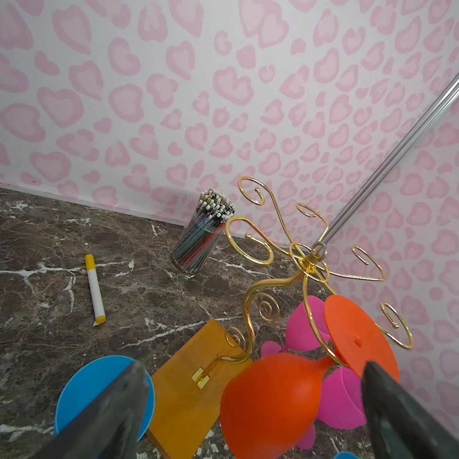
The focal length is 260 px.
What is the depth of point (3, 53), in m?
0.43
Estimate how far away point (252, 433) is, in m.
0.24
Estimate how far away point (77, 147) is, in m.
0.56
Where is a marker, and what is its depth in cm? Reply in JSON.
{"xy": [96, 297], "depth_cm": 45.8}
